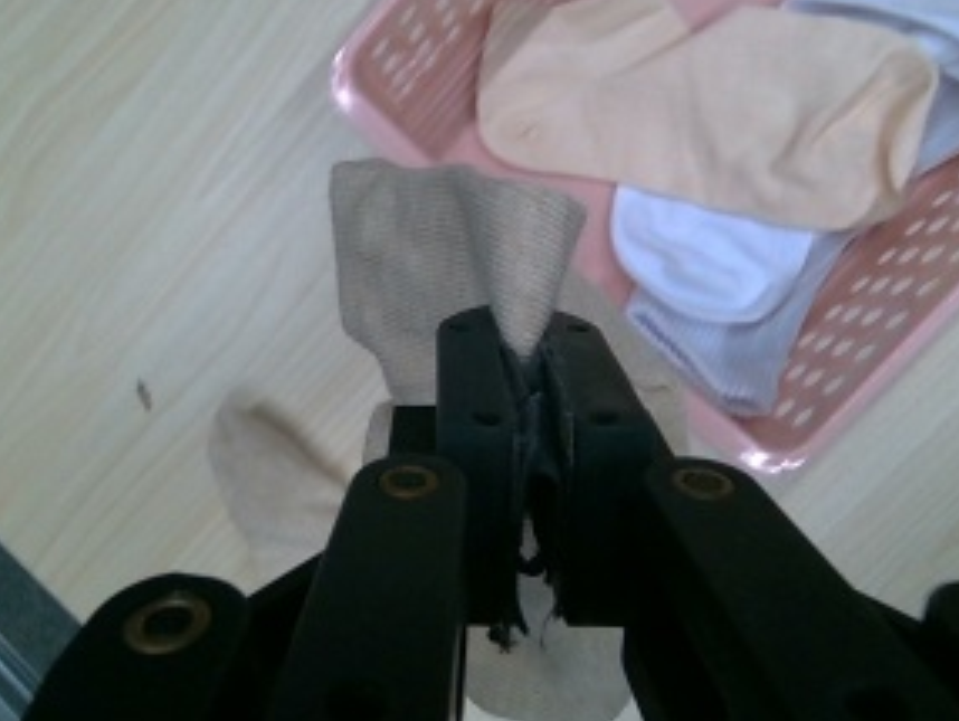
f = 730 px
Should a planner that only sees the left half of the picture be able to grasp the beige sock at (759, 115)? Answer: no
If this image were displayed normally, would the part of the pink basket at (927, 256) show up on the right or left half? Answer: right
